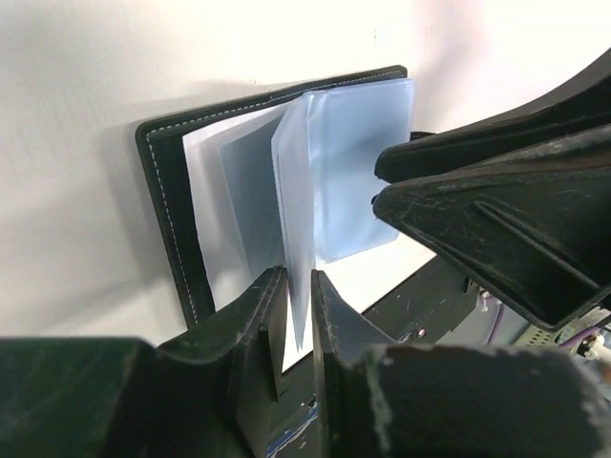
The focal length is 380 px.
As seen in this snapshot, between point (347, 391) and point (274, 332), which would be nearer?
point (347, 391)

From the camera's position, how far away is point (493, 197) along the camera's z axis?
13.3cm

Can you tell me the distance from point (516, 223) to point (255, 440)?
0.374 ft

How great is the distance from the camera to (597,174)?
0.116 meters

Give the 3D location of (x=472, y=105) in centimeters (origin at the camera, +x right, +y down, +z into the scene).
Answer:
(12.7, -9.8, 27.8)

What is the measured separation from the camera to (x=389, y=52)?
7.73 inches

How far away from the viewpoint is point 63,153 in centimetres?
12.0

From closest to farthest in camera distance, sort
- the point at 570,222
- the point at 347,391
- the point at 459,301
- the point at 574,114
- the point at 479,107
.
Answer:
the point at 347,391 → the point at 570,222 → the point at 574,114 → the point at 479,107 → the point at 459,301

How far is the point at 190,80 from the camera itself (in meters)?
0.137

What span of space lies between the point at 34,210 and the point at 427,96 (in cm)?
21.6

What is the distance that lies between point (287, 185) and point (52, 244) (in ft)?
0.279

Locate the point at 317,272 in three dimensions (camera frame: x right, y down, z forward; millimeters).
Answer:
(5, 14, 134)

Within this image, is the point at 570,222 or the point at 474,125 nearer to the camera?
the point at 570,222

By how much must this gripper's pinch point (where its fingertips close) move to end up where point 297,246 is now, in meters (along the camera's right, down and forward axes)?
(0.002, -0.011, 0.010)

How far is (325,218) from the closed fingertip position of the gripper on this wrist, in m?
0.039

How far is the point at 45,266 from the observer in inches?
5.10

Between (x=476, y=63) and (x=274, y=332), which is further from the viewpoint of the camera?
(x=476, y=63)

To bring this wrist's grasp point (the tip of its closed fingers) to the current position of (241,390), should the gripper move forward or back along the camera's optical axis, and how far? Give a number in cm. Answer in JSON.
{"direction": "back", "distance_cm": 8.8}

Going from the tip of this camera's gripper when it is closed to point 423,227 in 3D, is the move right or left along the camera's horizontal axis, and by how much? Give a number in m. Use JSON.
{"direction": "right", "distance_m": 0.051}

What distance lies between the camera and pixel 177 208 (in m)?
0.150

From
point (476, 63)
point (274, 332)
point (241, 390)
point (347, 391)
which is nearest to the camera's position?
point (347, 391)

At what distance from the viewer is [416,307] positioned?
34.7 centimetres

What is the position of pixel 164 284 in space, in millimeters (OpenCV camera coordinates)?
(-60, 22, 163)

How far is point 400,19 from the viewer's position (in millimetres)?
193

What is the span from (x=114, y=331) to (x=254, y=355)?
109mm

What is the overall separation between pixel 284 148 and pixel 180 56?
48 mm
